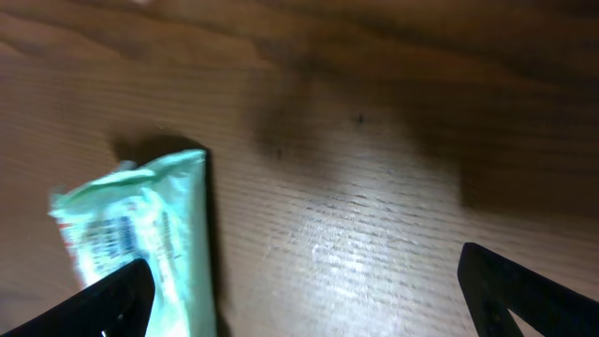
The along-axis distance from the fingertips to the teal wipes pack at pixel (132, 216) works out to 40 mm.
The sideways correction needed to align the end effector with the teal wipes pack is 73 mm left.
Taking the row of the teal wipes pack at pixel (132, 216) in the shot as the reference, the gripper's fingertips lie below it.
